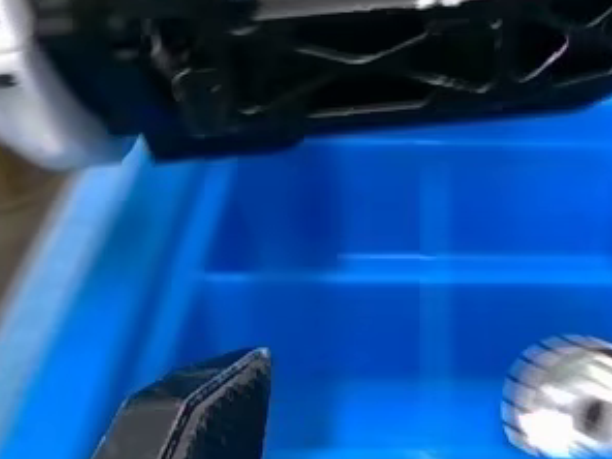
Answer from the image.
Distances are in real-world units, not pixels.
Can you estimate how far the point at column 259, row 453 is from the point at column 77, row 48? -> roughly 6.3 centimeters
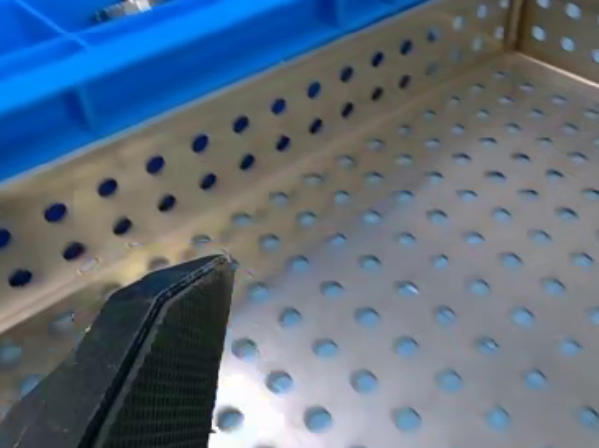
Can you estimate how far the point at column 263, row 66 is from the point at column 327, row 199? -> roughly 4.9 centimeters
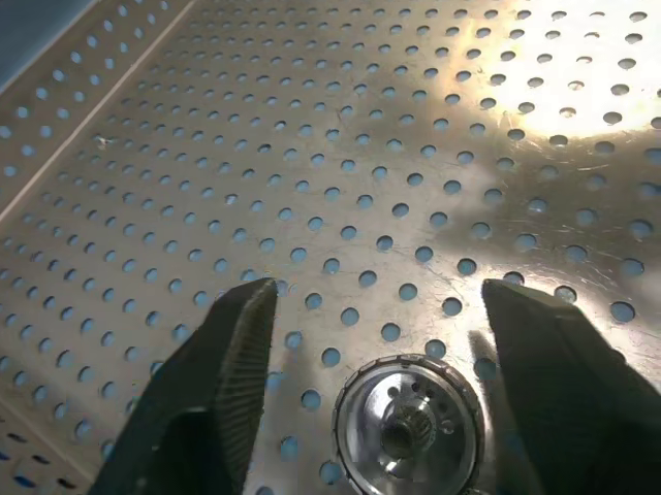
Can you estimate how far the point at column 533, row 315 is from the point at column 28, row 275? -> roughly 23.4 centimeters
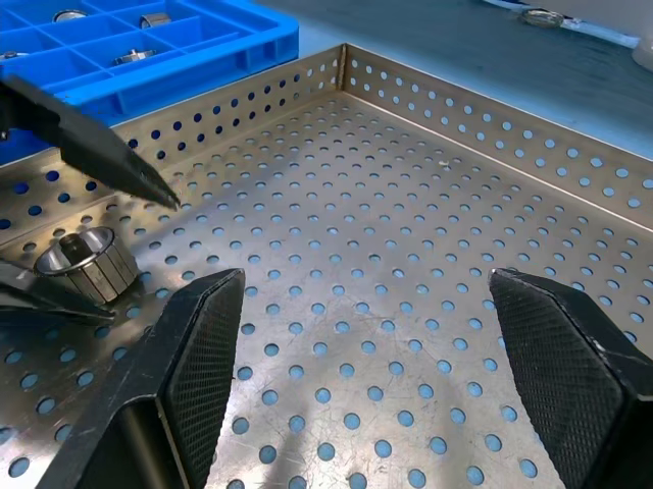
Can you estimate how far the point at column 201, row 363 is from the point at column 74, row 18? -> roughly 36.8 centimeters
